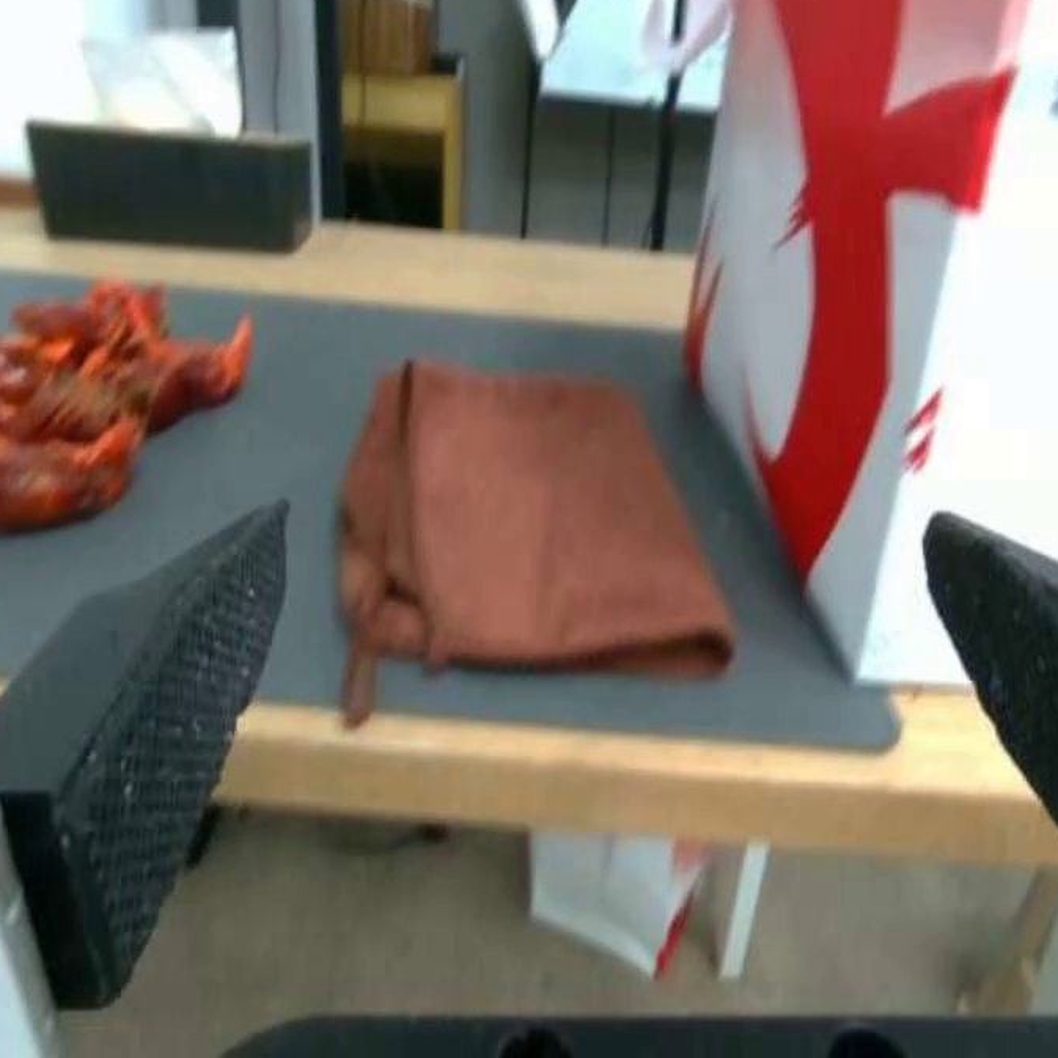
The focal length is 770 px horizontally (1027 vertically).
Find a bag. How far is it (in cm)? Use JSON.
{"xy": [1008, 290], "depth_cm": 24.9}
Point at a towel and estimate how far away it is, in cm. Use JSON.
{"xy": [530, 532], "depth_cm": 34.8}
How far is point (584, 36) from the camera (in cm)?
213.1
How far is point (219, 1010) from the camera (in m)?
0.96
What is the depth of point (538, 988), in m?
1.04
